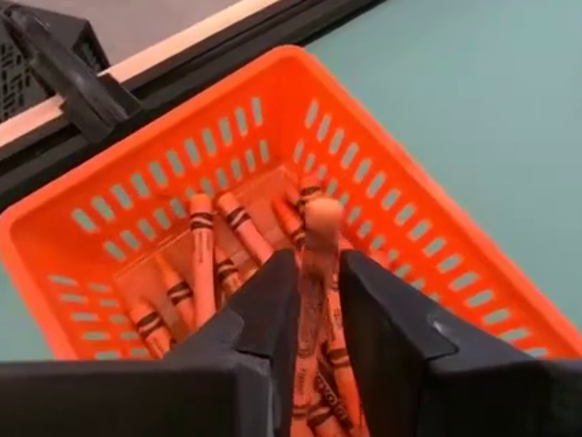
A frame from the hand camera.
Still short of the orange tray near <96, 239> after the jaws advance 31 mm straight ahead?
yes
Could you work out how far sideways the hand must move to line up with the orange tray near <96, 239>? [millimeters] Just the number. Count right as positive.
-75
